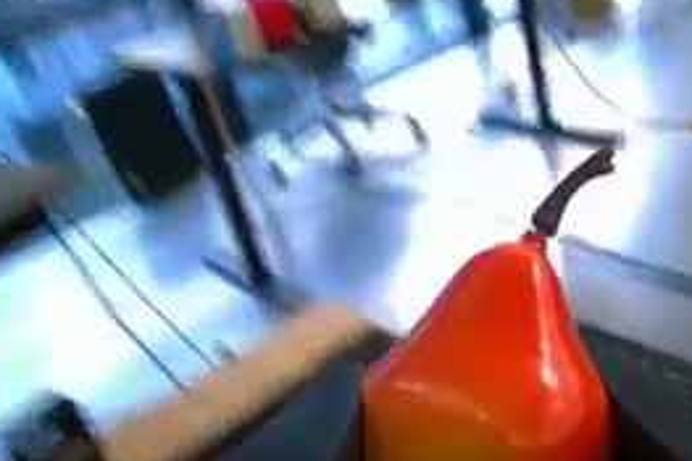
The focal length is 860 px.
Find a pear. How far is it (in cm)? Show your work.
Pixel: (488, 391)
Edge pixels: (388, 356), (590, 358)
Size in pixels = sqrt((590 - 388)**2 + (358 - 356)**2) = 202 px
Physical size ~ 2.4 cm
Depth = focal length * physical size / size in pixels = 860 * 2.4 / 202 = 10.2 cm
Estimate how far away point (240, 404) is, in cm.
70.0
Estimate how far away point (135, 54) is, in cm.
263.3
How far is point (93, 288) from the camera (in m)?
3.016
